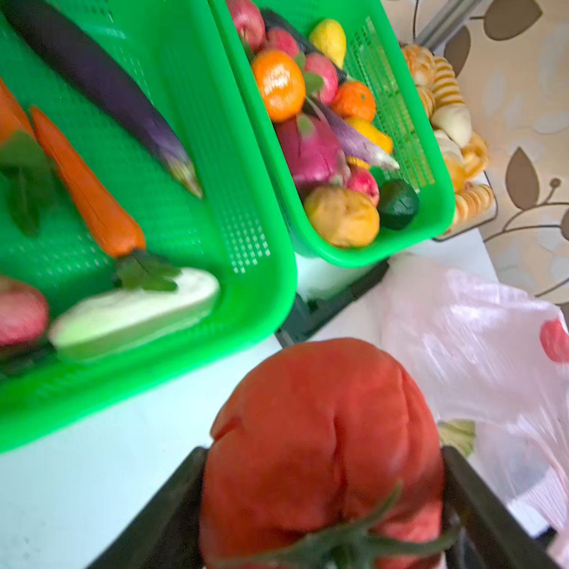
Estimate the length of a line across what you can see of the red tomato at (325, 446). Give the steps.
Real size ≈ 5.6 cm
Edge pixels: (206, 462), (438, 432)
Size in the image = √((438 - 206)² + (462 - 432)²) = 234 px
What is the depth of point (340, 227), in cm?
30.9
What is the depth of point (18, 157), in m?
0.23
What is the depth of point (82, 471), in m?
0.25
